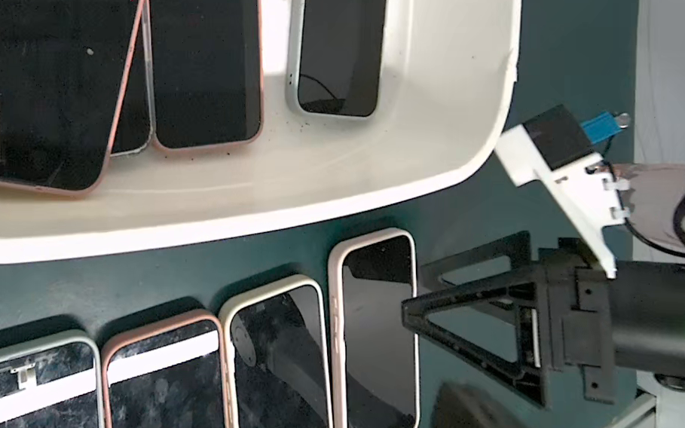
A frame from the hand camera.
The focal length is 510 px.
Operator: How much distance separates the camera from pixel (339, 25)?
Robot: 32.9 cm
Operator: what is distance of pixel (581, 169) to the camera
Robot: 32.1 cm
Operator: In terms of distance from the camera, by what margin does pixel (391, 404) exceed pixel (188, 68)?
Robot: 16.2 cm
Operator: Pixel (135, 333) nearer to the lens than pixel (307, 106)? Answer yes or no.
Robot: yes
